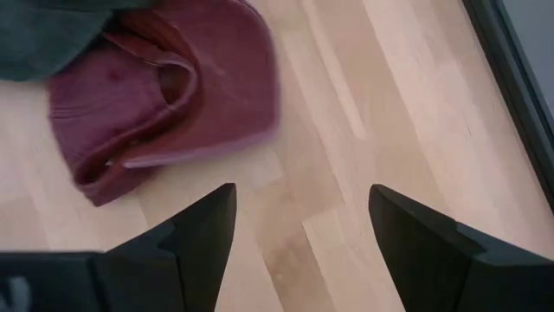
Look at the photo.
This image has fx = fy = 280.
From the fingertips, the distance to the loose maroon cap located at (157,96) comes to 20.5 centimetres.
